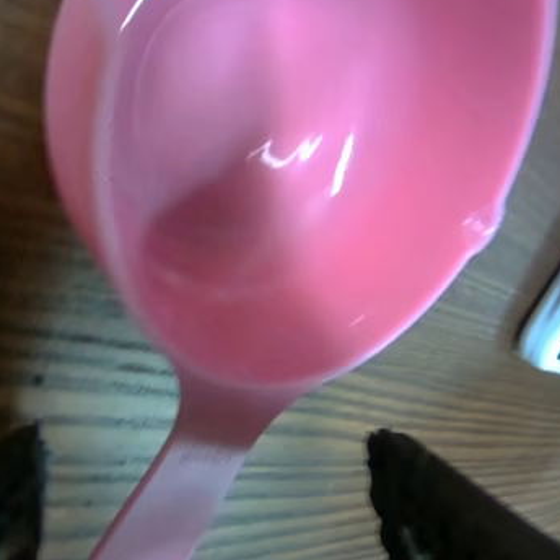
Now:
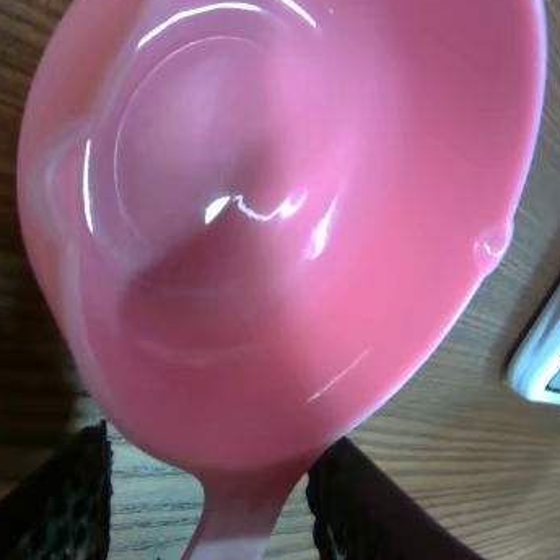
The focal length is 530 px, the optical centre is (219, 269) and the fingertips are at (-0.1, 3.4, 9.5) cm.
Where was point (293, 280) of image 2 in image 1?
[306, 228]
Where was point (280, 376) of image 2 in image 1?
[293, 315]
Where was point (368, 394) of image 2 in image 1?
[371, 338]
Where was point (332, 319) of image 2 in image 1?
[340, 269]
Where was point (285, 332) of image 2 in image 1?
[299, 275]
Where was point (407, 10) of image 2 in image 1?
out of view
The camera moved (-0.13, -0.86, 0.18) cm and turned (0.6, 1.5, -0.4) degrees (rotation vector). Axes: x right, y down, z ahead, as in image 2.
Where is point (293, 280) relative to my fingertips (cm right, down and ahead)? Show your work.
Same point in image 1: (306, 228)
Lens distortion: small
Without the rotation = (306, 228) rotated by (-0.6, -1.5, 0.4) degrees = (292, 234)
Disparity in y = 234 - 280 = -46 px
Pixels from centre = 234 - 269 = -35 px
Depth = (focal length · move down - pixels from centre · move ahead) / disparity = (530 · (-0.86) - (-35) · 0.18) / (-46) = (-455.8 - (-6.3)) / (-46) = -449.5 / (-46) = 9.8 cm
Right of the camera = (x - centre x) · depth / focal length = (293 - 219) · 9.8 / 530 = 1.4 cm
Down from the camera = (y - centre y) · depth / focal length = (280 - 269) · 9.8 / 530 = 0.2 cm
Offset = (right, down, depth) - fingertips = (1.4, 0.2, 9.8) - (-0.1, 3.4, 9.5) = (1.5, -3.2, 0.3) cm
Between the fingers? no
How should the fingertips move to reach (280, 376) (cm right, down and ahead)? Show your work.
Same point in image 1: (293, 315)
Lens distortion: small
Without the rotation = (293, 315) rotated by (-0.6, -1.5, 0.4) degrees = (279, 321)
Disparity in y = 321 - 376 = -55 px
Pixels from centre = 321 - 269 = 52 px
Depth = (focal length · move down - pixels from centre · move ahead) / disparity = (530 · (-0.86) - 52 · 0.18) / (-55) = (-455.8 - 9.36) / (-55) = -465.16 / (-55) = 8.5 cm
Right of the camera = (x - centre x) · depth / focal length = (280 - 219) · 8.5 / 530 = 1.0 cm
Down from the camera = (y - centre y) · depth / focal length = (376 - 269) · 8.5 / 530 = 1.7 cm
Offset = (right, down, depth) - fingertips = (1.0, 1.7, 8.5) - (-0.1, 3.4, 9.5) = (1.1, -1.7, -1.0) cm
Between the fingers? no
